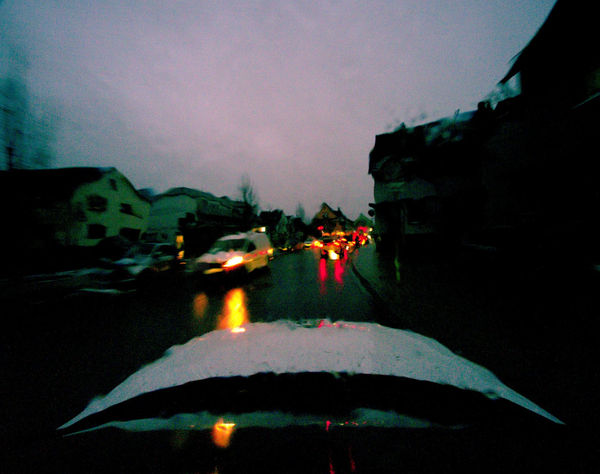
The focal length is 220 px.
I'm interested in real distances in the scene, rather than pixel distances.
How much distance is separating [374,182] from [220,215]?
133 feet

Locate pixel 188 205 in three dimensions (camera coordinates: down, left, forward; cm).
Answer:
(-494, 1929, 3741)

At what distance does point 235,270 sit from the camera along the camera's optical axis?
8.25 meters

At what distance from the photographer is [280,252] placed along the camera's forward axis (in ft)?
88.3

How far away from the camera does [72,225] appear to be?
11078 mm

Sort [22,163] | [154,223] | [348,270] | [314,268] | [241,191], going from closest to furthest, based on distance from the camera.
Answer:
[22,163] → [348,270] → [314,268] → [241,191] → [154,223]

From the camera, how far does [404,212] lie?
16649 millimetres

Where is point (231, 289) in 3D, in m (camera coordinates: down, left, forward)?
(1.88, 2.58, 7.97)

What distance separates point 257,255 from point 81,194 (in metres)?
22.8

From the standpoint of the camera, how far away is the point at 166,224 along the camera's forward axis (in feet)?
123

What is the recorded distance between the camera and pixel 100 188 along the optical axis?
23.3 metres

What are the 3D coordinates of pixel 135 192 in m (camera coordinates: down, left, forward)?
(-5.25, 20.75, 27.60)

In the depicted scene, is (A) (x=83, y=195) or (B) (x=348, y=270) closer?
(B) (x=348, y=270)

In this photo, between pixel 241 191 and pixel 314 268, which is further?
pixel 241 191

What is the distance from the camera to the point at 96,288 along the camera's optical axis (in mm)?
7815

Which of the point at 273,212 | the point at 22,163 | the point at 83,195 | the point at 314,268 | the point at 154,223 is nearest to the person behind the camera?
the point at 22,163

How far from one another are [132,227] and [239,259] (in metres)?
26.2

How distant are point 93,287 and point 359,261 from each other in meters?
11.7

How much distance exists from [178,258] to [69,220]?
6.35 m

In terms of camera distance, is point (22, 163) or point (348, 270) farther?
point (348, 270)

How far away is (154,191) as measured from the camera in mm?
37857

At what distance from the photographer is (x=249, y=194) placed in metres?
19.4

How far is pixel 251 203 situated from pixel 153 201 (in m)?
29.0
